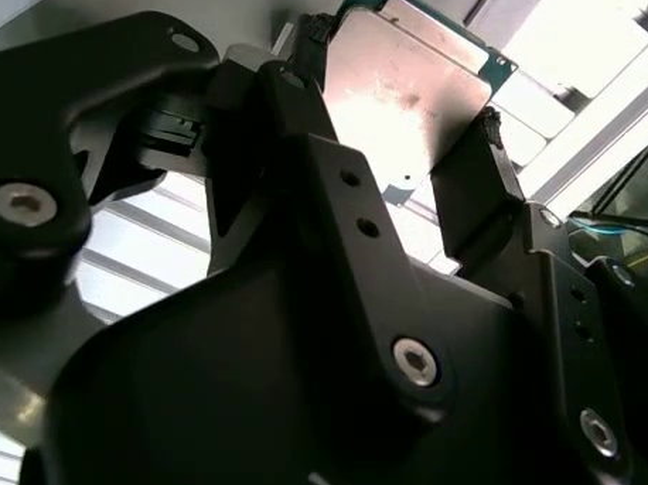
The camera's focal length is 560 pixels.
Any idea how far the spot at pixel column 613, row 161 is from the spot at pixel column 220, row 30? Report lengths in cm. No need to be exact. 17 cm
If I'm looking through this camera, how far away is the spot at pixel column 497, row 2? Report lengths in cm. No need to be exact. 19 cm
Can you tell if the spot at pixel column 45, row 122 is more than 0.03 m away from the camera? Yes
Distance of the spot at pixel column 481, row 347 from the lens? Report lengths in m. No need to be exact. 0.09 m
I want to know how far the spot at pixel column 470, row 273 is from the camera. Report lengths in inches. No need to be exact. 5 in
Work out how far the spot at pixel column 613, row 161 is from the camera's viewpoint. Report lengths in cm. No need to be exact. 24 cm
